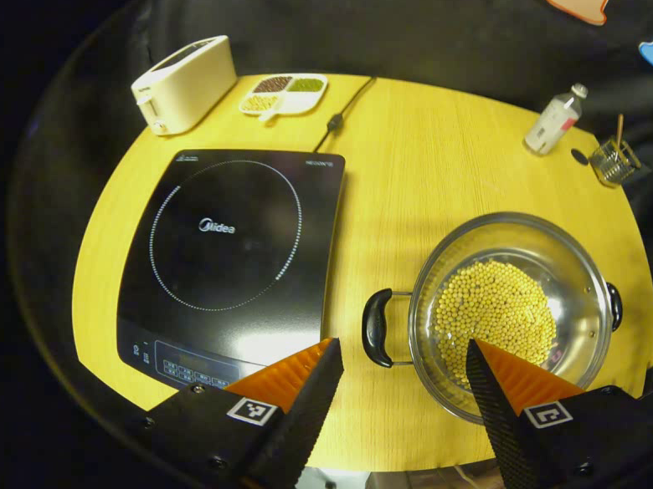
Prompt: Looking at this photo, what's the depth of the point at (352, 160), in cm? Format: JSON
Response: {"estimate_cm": 36.0}

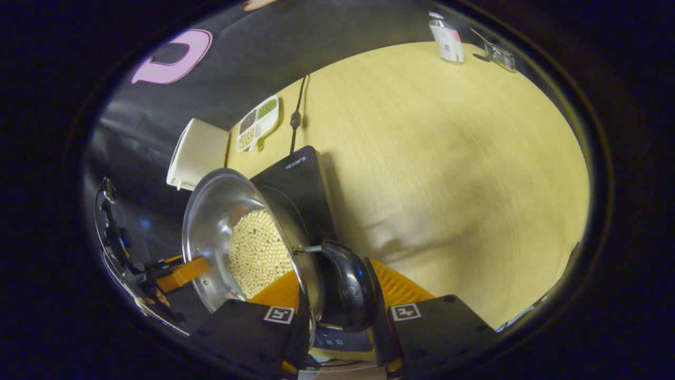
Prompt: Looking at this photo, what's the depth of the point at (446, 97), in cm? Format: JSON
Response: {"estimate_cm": 21.9}

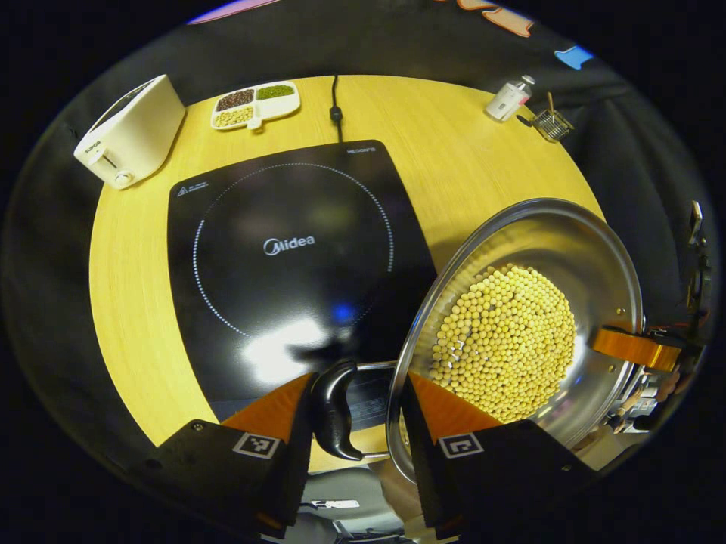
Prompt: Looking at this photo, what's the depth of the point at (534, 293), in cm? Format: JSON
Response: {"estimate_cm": 18.3}

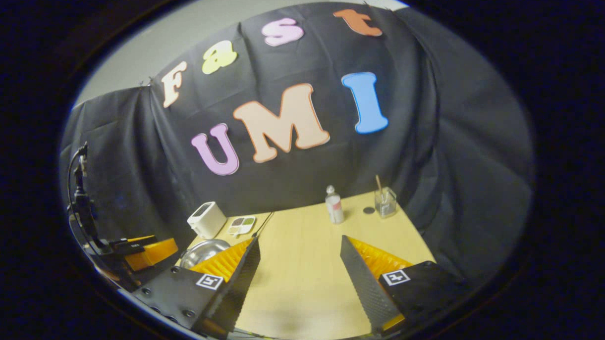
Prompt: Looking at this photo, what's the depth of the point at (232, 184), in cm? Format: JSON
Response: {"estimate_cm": 92.7}

